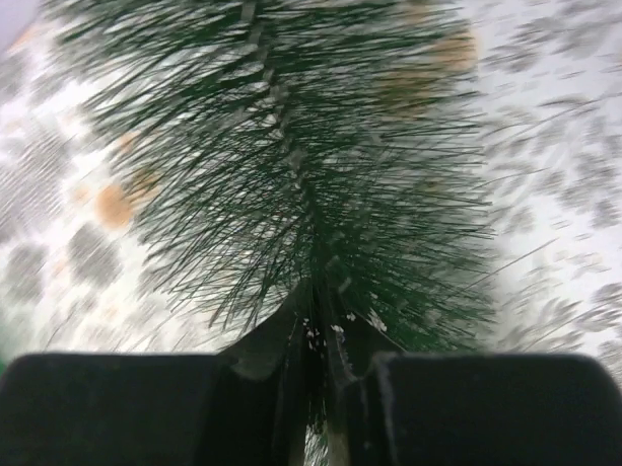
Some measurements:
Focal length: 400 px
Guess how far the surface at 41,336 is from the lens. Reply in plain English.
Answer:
From where the picture was taken, the surface at 41,336 is about 41.0 centimeters away.
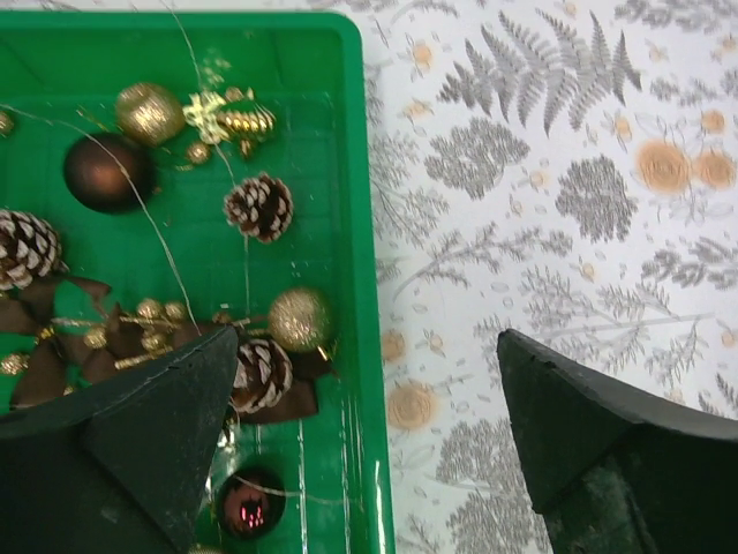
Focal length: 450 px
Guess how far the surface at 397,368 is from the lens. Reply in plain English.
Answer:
From where the picture was taken, the surface at 397,368 is about 28.3 centimeters away.
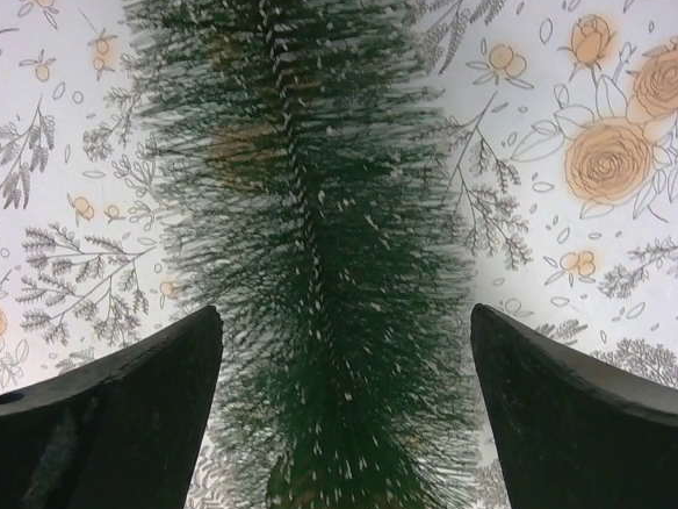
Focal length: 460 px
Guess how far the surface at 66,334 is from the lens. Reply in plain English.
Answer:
From where the picture was taken, the surface at 66,334 is about 30.3 centimeters away.
